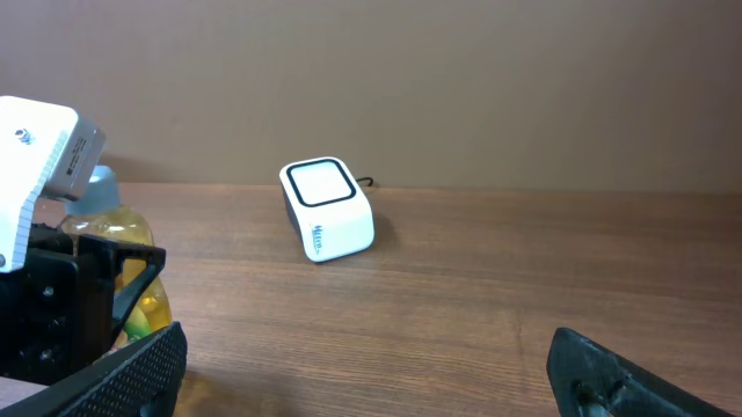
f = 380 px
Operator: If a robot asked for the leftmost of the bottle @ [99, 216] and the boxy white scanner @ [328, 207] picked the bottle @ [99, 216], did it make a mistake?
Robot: no
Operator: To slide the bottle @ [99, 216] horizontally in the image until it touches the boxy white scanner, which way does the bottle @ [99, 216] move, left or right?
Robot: right
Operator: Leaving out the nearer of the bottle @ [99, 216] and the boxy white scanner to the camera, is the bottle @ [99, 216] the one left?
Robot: no
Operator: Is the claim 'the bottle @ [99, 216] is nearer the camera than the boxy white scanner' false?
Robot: no
